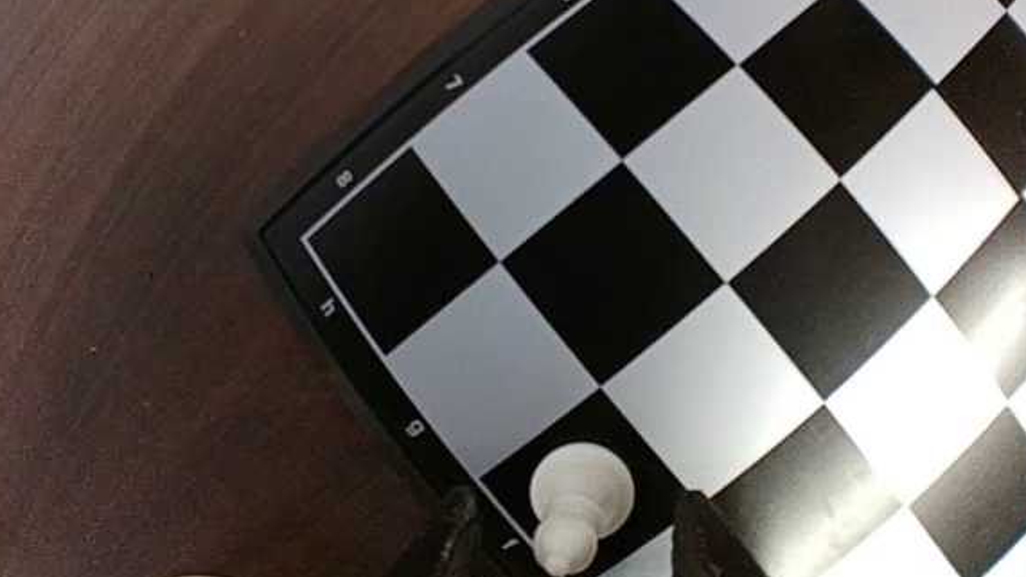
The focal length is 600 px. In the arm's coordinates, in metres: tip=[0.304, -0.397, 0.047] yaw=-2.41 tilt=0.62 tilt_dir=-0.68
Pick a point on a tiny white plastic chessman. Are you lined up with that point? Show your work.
Tiny white plastic chessman: pixel (581, 484)
Going straight down, the gripper lands at: (578, 517)
Error right in the image: about 0.000 m
Error up in the image: about 0.004 m
Image right, in the arm's axes = (cos(yaw), sin(yaw)) = (cos(-2.41), sin(-2.41)) = (-0.744, -0.668)
Image up, in the arm's axes = (-sin(yaw), cos(yaw)) = (0.668, -0.744)
Move = error right * image right + error up * image up = 0.000 * (-0.744, -0.668) + 0.004 * (0.668, -0.744) = (0.003, -0.003) m
Target = tip + move = (0.304, -0.397) + (0.003, -0.003) = (0.307, -0.400) m
Length of the move = sqrt(0.003^2 + (-0.003)^2) = 0.004 m
Lined up (within 0.02 m)? 0.004 < 0.02, so yes
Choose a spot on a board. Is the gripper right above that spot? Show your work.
Board: pixel (753, 205)
Going straight down, the gripper lands at: (578, 517)
Error right in the image: about 0.032 m
Error up in the image: about 0.056 m
Image right, in the arm's axes = (cos(yaw), sin(yaw)) = (cos(-2.41), sin(-2.41)) = (-0.744, -0.668)
Image up, in the arm's axes = (-sin(yaw), cos(yaw)) = (0.668, -0.744)
Move = error right * image right + error up * image up = 0.032 * (-0.744, -0.668) + 0.056 * (0.668, -0.744) = (0.014, -0.063) m
Target = tip + move = (0.304, -0.397) + (0.014, -0.063) = (0.318, -0.460) m
Length of the move = sqrt(0.014^2 + (-0.063)^2) = 0.065 m
Lined up (within 0.02 m)? 0.065 >= 0.02, so no
